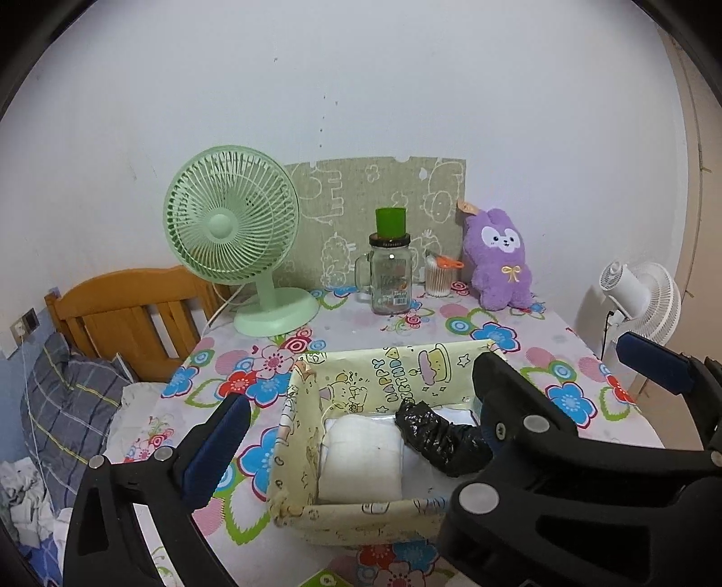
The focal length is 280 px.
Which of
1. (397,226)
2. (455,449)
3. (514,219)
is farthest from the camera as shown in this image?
(514,219)

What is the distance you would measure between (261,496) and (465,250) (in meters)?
0.54

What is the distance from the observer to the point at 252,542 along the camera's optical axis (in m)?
0.17

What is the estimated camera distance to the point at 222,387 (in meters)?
0.35

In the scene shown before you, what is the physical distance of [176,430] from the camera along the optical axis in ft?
0.92

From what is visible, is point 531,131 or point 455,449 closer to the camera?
point 455,449

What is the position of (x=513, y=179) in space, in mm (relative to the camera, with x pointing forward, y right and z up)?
(511, 340, 310)

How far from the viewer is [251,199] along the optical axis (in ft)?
1.06

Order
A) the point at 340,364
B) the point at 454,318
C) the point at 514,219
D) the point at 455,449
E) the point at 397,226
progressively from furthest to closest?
the point at 514,219 → the point at 454,318 → the point at 397,226 → the point at 340,364 → the point at 455,449

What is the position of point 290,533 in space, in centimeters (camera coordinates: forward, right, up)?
(18.5, -6.5, -19.3)

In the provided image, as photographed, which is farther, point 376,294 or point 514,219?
point 514,219

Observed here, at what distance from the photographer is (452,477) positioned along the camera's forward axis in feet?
0.72

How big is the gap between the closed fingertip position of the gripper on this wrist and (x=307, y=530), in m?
0.10

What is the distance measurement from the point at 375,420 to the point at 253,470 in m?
0.14

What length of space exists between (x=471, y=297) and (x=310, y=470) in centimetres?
46.8

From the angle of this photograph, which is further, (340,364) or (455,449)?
(340,364)

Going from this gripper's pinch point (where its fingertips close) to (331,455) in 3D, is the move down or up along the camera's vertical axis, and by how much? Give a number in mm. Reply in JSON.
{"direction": "down", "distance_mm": 89}

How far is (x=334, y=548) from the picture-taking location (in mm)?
173

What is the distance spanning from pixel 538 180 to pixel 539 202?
53 mm

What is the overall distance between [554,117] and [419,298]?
1.909 feet

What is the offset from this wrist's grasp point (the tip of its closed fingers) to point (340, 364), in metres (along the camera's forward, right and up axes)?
(0.125, -0.021, -0.010)

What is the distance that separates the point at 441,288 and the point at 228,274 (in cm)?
40.2

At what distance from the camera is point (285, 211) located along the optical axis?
355 millimetres

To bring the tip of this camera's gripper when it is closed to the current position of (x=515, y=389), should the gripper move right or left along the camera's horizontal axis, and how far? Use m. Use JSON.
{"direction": "right", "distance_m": 0.046}

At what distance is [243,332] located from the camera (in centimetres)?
47.8

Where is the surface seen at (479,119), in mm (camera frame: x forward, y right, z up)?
(447, 247, 420)

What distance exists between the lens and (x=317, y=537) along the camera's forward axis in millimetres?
142
